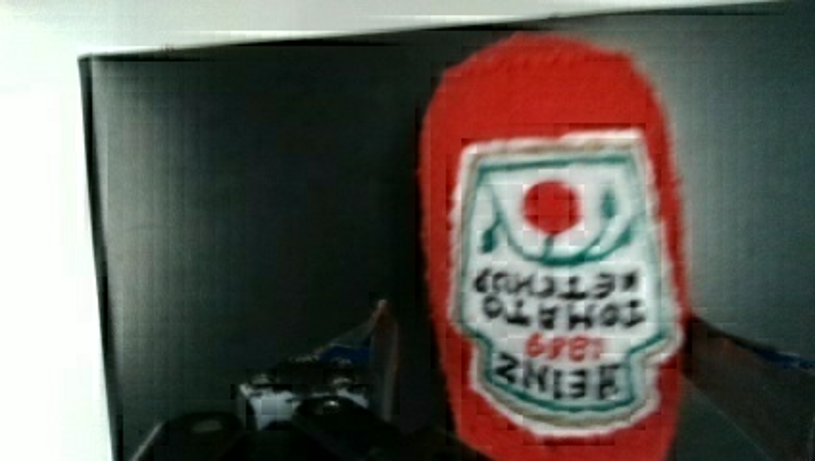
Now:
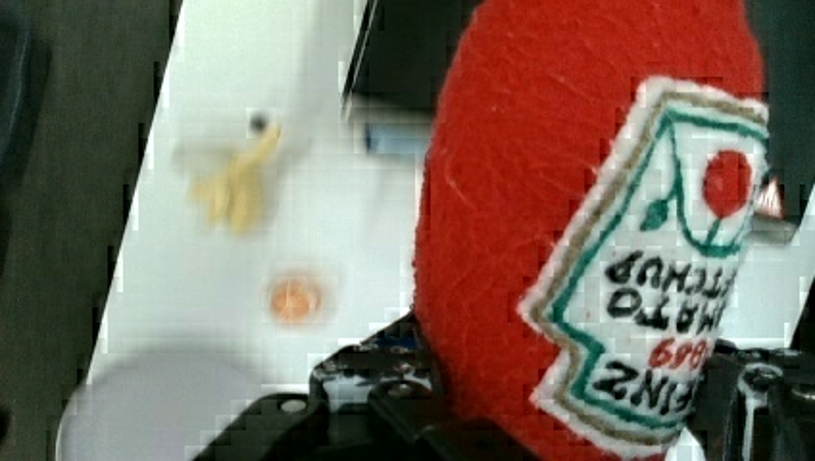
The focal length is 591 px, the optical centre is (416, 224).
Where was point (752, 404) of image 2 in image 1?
moved
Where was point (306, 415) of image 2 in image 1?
on the gripper
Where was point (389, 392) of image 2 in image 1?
on the gripper
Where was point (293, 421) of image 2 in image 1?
on the gripper
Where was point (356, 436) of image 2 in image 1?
on the gripper
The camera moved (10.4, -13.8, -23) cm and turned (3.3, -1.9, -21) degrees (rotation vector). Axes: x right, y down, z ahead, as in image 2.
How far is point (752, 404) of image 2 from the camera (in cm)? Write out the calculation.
Same point in image 1: it moved, so can't triangulate
Depth ≈ 11.4 cm
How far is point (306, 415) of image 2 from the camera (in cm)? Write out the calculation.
Same point in image 1: it moves with the camera, so can't triangulate
Depth ≈ 9.9 cm
